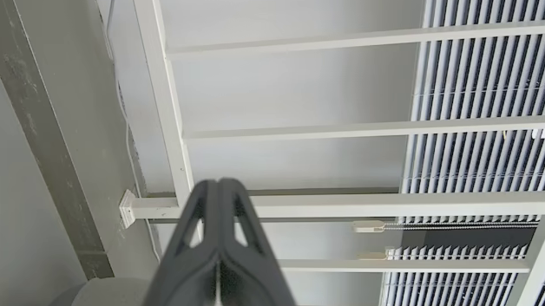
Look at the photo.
Which of these two is further from the camera: the spot at column 237, row 82, the spot at column 9, row 186? Return JSON.
=> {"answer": "spot at column 237, row 82"}
What's the distance from my viewpoint to the spot at column 384, row 244, in inches? Return JSON.
=> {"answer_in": 45}
depth from camera for the spot at column 535, row 82
Measure in inches. Return JSON.
=> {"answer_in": 34}
what depth is the spot at column 494, row 18 at
Measure in inches. Return JSON.
=> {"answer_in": 31}
I want to know how far the spot at column 364, row 158 is from the camera. Measure in inches. Return JSON.
=> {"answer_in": 44}
The spot at column 535, row 82 is how far from the spot at column 494, row 18, in inches? Return JSON.
=> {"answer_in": 6}
distance camera the spot at column 351, row 120
Measure in inches. Return JSON.
=> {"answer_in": 42}
